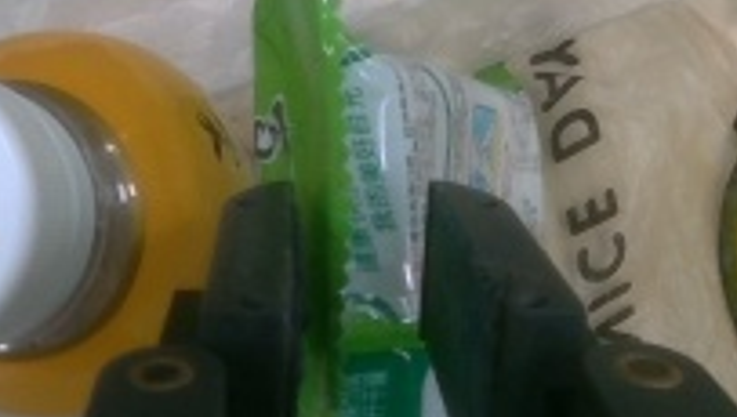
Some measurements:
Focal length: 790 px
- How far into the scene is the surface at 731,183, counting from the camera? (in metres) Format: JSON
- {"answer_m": 0.24}
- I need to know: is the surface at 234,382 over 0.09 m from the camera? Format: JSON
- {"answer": false}
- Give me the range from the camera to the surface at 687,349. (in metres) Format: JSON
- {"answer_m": 0.24}
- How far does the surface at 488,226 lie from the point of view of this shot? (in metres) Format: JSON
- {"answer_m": 0.09}
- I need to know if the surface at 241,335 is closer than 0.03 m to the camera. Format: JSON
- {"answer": false}
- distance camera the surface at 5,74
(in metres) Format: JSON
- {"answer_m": 0.10}
